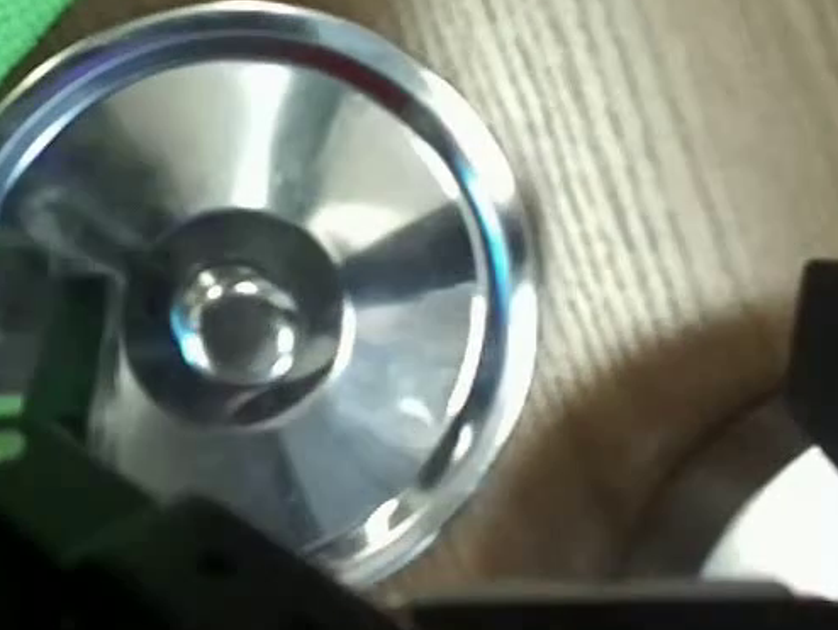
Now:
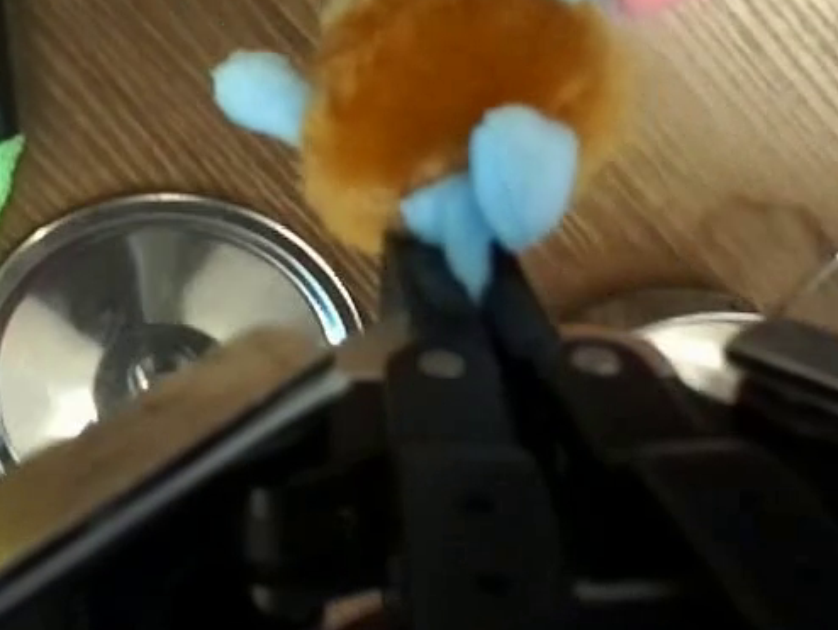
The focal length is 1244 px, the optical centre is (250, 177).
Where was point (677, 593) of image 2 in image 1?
on the gripper
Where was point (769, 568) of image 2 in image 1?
on the gripper
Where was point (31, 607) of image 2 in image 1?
on the gripper
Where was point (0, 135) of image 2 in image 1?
out of view
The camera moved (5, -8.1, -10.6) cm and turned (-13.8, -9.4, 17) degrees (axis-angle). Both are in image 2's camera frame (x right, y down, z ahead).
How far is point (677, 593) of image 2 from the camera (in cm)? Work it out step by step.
In image 1: it moves with the camera, so can't triangulate
Depth by eye ~ 10.0 cm
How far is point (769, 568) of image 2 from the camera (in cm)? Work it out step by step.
In image 1: it moves with the camera, so can't triangulate
Depth by eye ~ 9.4 cm
